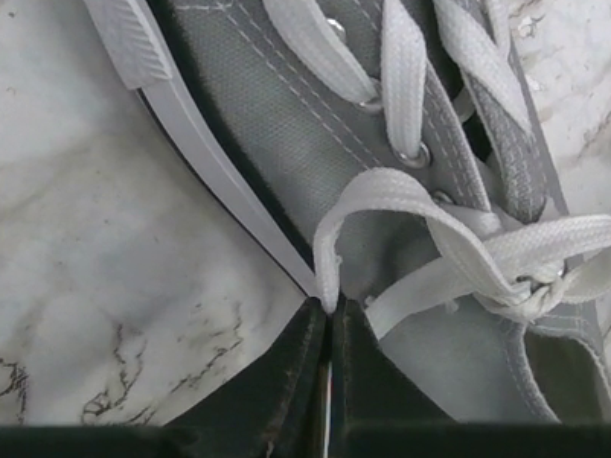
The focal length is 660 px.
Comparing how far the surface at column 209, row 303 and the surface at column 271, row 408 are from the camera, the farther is the surface at column 209, row 303.
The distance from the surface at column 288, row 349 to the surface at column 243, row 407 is 0.9 in.
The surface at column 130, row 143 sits 6.2 in from the camera.
